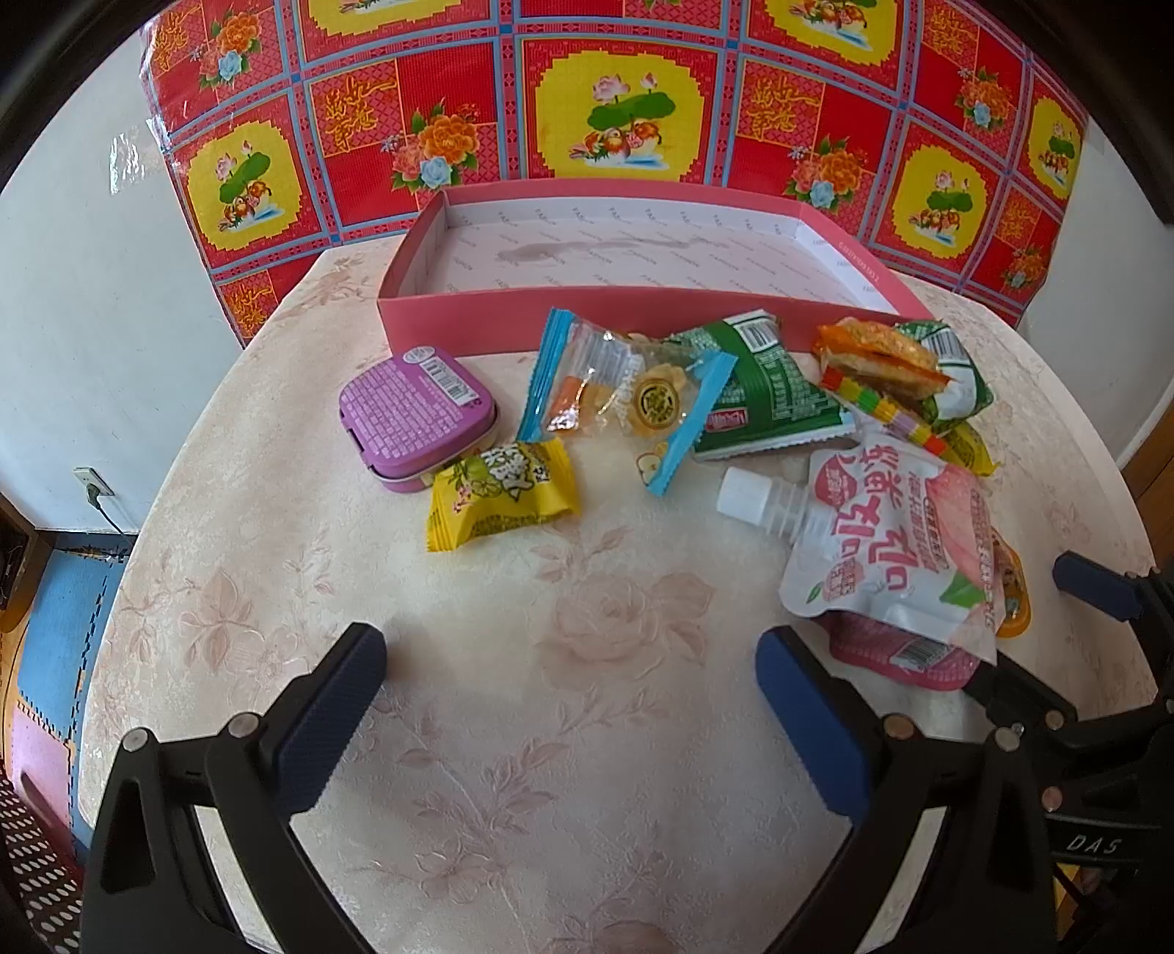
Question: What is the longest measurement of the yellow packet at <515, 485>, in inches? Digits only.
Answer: 1.7

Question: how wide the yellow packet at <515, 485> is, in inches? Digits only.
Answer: 0.9

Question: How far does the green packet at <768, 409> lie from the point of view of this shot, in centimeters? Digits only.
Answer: 13.0

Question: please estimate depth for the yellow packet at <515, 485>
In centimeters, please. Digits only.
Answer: 12.1

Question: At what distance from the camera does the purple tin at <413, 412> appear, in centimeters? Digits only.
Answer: 13.8

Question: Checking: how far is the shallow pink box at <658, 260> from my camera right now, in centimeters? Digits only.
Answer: 23.5

